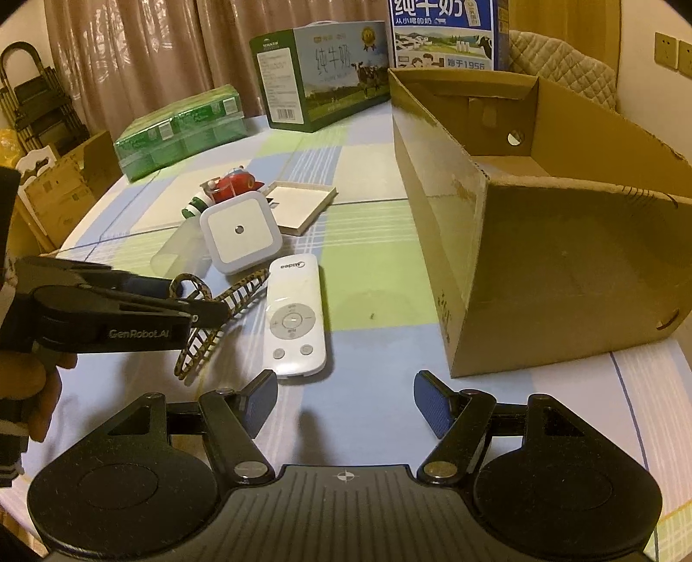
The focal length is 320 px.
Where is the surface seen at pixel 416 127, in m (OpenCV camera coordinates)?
(0.049, -0.121, 0.200)

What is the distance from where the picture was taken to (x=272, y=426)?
18.0 centimetres

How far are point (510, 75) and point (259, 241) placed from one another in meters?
0.374

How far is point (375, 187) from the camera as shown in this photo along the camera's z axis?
36.1 centimetres

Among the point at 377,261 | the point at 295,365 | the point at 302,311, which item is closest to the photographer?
the point at 295,365

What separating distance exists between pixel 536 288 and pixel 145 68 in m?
1.867

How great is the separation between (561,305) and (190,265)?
316 millimetres

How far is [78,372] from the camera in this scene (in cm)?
22.0

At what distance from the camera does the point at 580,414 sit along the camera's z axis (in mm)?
154

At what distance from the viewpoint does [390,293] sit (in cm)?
24.6

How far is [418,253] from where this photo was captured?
27.3 cm

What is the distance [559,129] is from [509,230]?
333mm

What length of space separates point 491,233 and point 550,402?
0.064 m

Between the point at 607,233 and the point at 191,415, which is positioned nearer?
the point at 191,415

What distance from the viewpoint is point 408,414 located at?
6.98 inches

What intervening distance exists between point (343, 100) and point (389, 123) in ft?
0.352

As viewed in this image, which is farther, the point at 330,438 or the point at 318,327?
the point at 318,327

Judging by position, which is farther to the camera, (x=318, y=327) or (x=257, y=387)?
(x=318, y=327)

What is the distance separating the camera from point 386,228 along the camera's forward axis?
304 mm

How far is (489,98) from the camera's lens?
330mm

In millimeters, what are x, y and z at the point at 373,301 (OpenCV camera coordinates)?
(21, 1, 242)

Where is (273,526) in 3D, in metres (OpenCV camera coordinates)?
(-0.012, 0.037, 0.042)

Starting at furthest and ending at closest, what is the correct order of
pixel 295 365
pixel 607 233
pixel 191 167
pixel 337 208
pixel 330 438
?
pixel 191 167 > pixel 337 208 > pixel 295 365 > pixel 330 438 > pixel 607 233
